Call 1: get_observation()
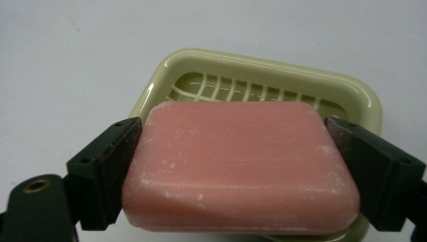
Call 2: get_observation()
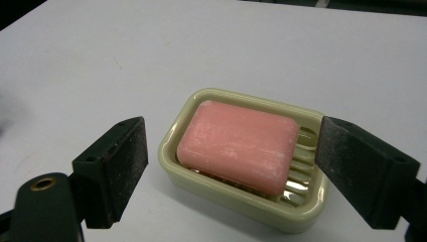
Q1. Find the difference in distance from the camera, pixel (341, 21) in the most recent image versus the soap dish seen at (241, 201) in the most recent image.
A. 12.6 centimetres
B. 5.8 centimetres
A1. A. 12.6 centimetres

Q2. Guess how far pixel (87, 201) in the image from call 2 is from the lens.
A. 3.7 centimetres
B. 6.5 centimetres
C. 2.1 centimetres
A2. B. 6.5 centimetres

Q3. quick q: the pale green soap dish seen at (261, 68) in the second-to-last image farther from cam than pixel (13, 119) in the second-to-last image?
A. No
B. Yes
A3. A. No

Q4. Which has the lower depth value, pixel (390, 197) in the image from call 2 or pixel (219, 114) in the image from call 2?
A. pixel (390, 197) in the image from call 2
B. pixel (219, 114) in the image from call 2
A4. A. pixel (390, 197) in the image from call 2

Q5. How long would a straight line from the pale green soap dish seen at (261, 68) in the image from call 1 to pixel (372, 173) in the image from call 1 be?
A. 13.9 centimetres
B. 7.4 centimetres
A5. B. 7.4 centimetres

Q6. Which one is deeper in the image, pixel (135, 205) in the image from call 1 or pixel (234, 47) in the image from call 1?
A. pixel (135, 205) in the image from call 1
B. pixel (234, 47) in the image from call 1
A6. B. pixel (234, 47) in the image from call 1

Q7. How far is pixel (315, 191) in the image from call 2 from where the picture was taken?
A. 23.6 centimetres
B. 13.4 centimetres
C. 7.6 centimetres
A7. B. 13.4 centimetres

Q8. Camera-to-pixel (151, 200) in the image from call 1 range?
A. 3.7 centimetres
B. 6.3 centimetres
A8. B. 6.3 centimetres

